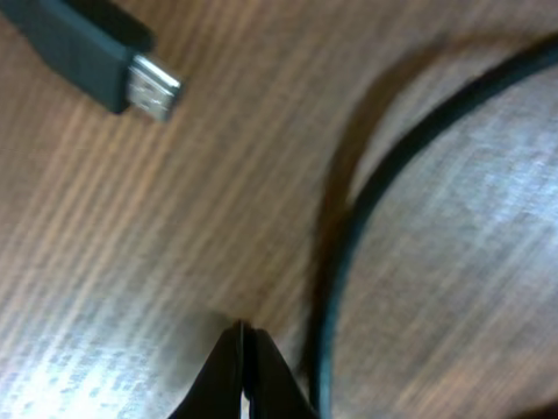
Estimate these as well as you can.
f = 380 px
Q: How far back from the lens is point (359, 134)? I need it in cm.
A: It's roughly 9.4 centimeters from the lens.
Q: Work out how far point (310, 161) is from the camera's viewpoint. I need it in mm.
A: Close to 93 millimeters.
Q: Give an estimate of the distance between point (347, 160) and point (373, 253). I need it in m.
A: Close to 0.025 meters.
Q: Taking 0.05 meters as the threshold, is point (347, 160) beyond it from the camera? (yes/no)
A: Yes.
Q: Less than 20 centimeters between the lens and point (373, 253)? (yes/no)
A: Yes.
